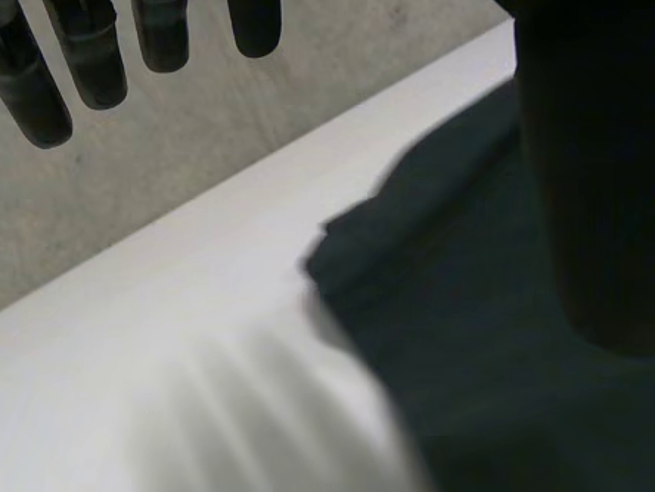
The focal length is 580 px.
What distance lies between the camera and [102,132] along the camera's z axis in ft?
1.996

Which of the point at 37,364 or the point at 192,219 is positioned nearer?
the point at 37,364

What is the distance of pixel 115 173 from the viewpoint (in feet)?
2.048

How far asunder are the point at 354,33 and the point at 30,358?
0.516 metres

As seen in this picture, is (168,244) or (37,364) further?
(168,244)

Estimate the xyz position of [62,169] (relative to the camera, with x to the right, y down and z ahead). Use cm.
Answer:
(-28.2, -8.2, 59.8)

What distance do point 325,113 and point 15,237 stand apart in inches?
15.17

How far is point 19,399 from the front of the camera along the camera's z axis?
400 mm

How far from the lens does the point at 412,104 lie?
0.677 metres

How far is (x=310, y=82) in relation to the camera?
2.312 ft

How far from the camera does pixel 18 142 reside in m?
0.573

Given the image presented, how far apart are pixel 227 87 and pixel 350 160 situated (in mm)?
174

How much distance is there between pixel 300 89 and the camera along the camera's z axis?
70.1cm

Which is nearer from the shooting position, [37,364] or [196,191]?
[37,364]

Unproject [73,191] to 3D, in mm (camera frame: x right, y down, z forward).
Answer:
(-276, -60, 608)

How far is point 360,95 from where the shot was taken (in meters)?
0.737

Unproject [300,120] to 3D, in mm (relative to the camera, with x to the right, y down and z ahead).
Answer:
(-34, -151, 709)

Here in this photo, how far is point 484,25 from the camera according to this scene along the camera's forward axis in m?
0.798

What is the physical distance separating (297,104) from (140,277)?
0.297m

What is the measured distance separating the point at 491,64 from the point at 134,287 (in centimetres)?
48.2

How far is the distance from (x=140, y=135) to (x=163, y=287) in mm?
216
